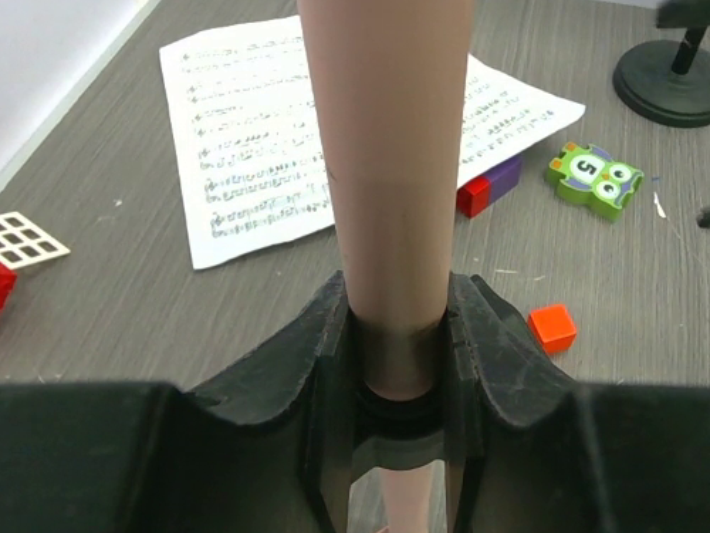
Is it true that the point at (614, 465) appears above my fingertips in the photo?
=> no
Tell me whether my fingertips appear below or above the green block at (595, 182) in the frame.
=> below
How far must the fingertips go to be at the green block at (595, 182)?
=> approximately 389 millimetres
